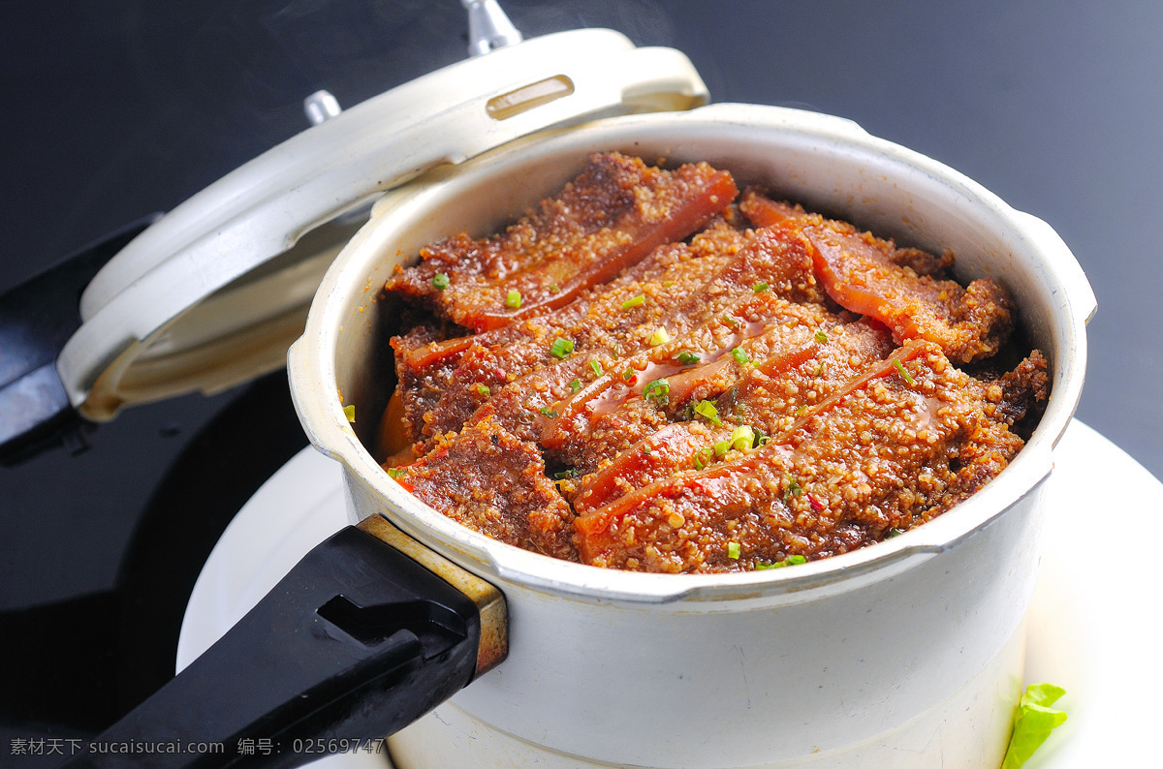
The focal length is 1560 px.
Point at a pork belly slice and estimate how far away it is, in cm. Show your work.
Position in the image: (815, 476)
Edges: (581, 560), (996, 420)
Size in the image = √((996 − 581)² + (560 − 420)²) = 438 px
Real size ≈ 9.6 cm
Depth = focal length × real size ÷ size in the image = 1560 × 9.6 ÷ 438 = 34.2 cm
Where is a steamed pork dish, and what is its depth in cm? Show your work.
Position in the image: (700, 377)
Edges: (397, 367), (1045, 390)
Size in the image = √((1045 − 397)² + (390 − 367)²) = 648 px
Real size ≈ 15.4 cm
Depth = focal length × real size ÷ size in the image = 1560 × 15.4 ÷ 648 = 37.1 cm
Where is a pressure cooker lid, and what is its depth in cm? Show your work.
Position in the image: (318, 201)
Edges: (62, 373), (620, 34)
Size in the image = √((620 − 62)² + (373 − 34)²) = 653 px
Real size ≈ 17.4 cm
Depth = focal length × real size ÷ size in the image = 1560 × 17.4 ÷ 653 = 41.6 cm
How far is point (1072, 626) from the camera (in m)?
0.402
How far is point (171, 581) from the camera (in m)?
0.501
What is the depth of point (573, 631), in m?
0.317
